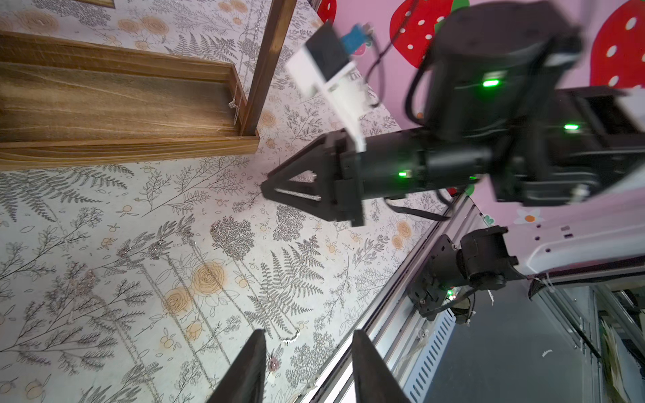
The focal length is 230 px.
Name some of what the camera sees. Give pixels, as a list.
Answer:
- necklace (231, 103)

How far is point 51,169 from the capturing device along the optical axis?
0.867ft

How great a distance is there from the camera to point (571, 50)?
0.394ft

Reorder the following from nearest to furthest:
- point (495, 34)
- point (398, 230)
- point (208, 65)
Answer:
point (495, 34)
point (208, 65)
point (398, 230)

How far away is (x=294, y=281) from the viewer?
0.337 meters

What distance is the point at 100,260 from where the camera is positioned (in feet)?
0.831

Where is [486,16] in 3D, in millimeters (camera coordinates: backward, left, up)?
(-130, -100, 105)

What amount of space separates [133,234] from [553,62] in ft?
1.294

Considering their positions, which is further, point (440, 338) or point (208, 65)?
point (440, 338)

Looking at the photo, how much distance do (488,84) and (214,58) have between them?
470mm

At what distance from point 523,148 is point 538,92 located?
0.041 m

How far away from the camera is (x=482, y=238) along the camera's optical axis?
378mm

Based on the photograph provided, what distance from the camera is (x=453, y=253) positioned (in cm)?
43.2

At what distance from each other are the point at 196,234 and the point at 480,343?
0.555 metres

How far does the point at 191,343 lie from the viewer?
26.0 centimetres

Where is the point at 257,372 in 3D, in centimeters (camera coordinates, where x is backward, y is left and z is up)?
(-7.9, 2.0, -5.3)

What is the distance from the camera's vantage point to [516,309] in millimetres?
539

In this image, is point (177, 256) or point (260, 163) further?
point (260, 163)
